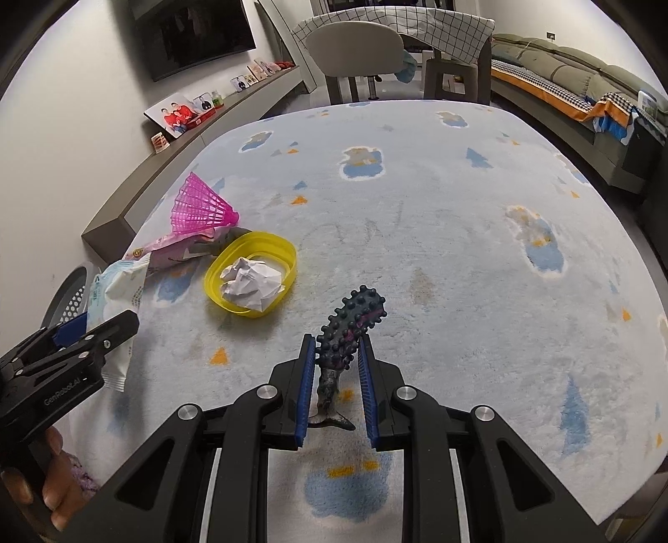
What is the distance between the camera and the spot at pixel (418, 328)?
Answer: About 15.7 centimeters.
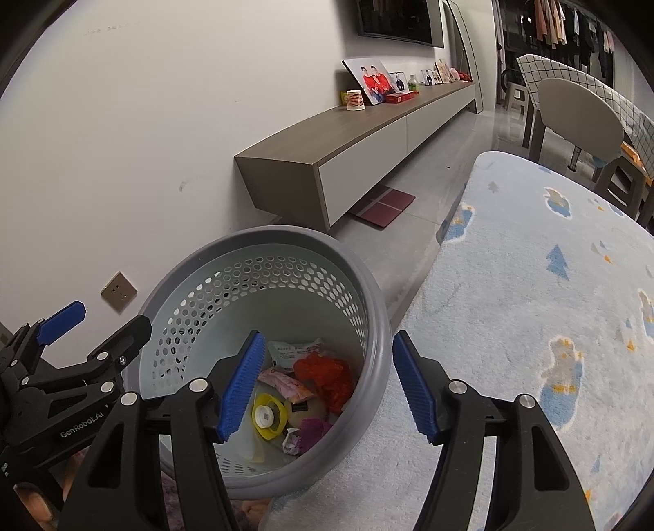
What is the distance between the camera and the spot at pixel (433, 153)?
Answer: About 130.0 centimeters.
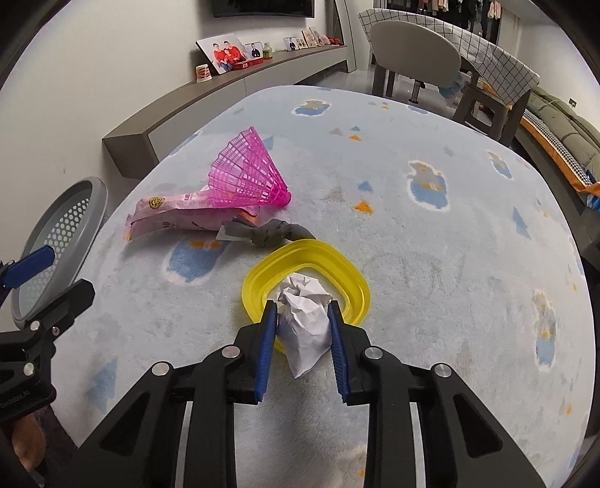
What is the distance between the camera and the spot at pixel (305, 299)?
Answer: About 11.7 centimeters.
